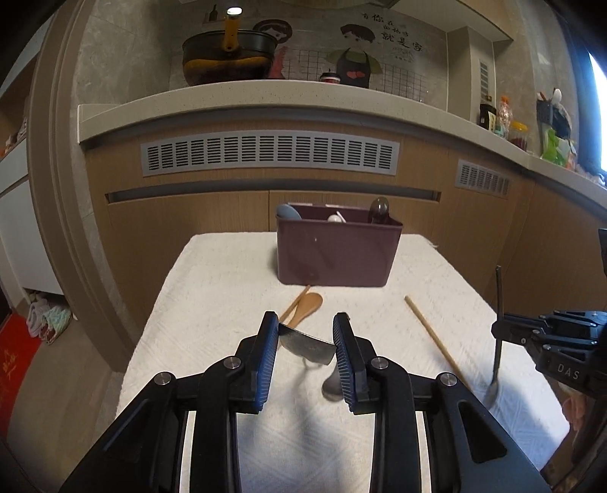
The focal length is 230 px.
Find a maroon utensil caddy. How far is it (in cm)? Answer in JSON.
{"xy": [319, 252], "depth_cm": 33.1}
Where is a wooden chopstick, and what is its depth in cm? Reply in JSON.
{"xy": [409, 302], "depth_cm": 32.9}
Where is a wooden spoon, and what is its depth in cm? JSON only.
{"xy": [310, 302], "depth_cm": 31.8}
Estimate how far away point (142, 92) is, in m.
0.537
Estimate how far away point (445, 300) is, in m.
0.334
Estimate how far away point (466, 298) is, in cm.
33.8
